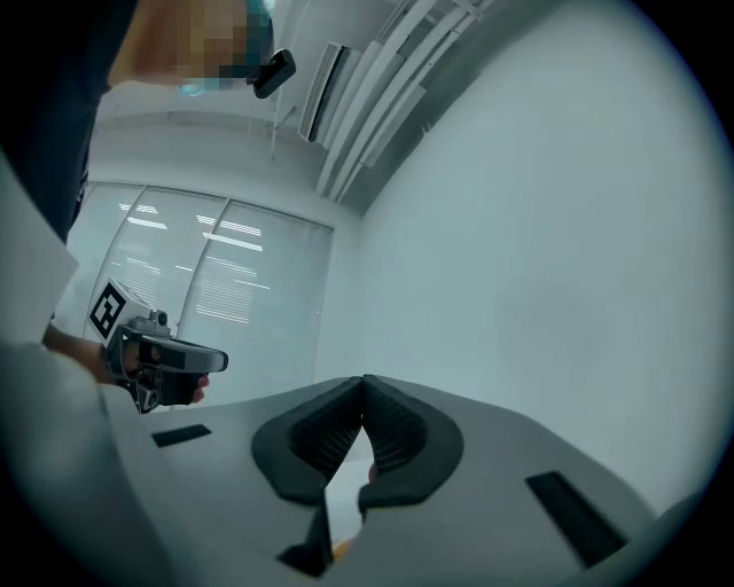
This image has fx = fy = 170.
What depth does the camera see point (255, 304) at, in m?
1.29 meters.
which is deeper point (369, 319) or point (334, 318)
Point (334, 318).
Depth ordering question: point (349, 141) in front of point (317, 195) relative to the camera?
Yes.
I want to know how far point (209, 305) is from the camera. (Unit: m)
1.11 meters.
